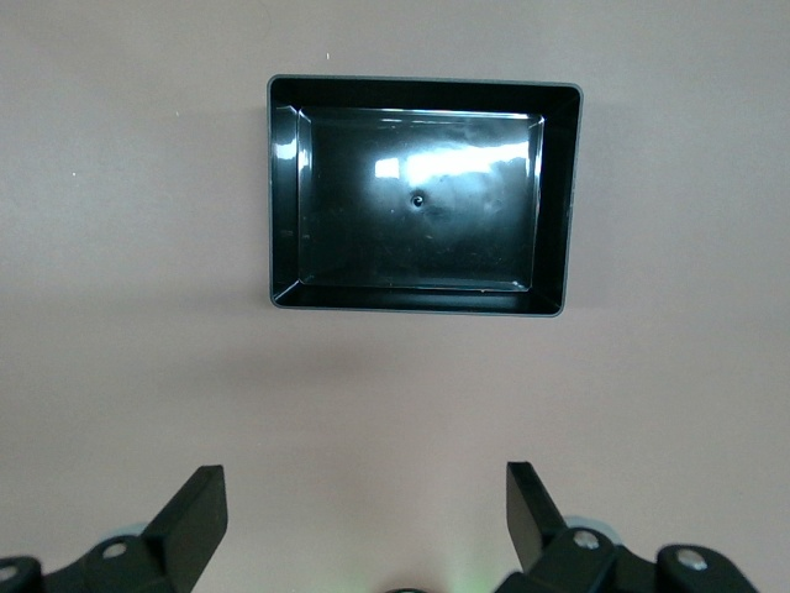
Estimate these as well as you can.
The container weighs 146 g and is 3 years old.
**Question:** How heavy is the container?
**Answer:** The container weighs 146 g.

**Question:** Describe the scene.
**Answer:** An empty, shiny black rectangular container sits on a plain pale surface, with bright light reflecting off its base. Two dark gripper fingers reach in from the bottom edge of the view.

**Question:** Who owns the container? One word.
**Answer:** Unknown

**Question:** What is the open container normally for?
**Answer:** It is normally used for holding or storing items.

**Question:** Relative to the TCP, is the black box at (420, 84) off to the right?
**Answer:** yes

